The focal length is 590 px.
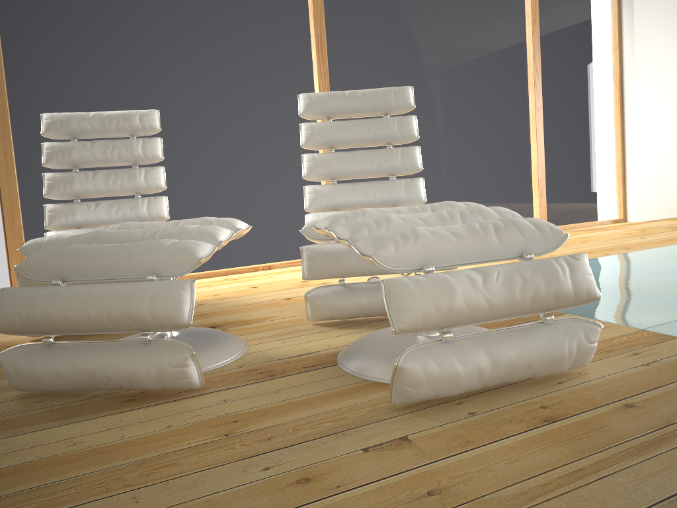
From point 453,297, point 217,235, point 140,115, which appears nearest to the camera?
point 453,297

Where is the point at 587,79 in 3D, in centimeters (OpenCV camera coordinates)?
(209, -132, 493)

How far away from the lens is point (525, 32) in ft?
15.1

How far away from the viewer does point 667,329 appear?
1.81 metres

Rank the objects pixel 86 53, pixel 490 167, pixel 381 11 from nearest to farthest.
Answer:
1. pixel 86 53
2. pixel 381 11
3. pixel 490 167

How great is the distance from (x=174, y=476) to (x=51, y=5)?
2956 mm

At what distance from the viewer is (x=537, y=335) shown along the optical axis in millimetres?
1391

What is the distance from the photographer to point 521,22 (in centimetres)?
459

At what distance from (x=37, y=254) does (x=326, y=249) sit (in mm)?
922

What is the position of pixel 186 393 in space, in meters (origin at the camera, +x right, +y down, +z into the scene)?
(-0.40, 0.41, 1.54)

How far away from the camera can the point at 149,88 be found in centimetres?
341

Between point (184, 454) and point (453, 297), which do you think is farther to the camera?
point (453, 297)

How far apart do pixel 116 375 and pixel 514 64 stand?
13.2ft

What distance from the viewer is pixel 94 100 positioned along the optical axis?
328 cm

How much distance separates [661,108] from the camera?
5.13 metres

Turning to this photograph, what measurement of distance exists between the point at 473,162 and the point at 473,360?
333 cm

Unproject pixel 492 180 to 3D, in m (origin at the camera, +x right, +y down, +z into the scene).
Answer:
(1.20, -0.44, 4.54)

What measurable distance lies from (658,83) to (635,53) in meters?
0.37

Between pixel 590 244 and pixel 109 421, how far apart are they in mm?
3353

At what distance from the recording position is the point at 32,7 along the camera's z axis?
3127 millimetres

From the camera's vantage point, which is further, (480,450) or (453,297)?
(453,297)

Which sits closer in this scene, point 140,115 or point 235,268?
point 140,115

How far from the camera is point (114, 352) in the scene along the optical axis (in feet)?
4.97
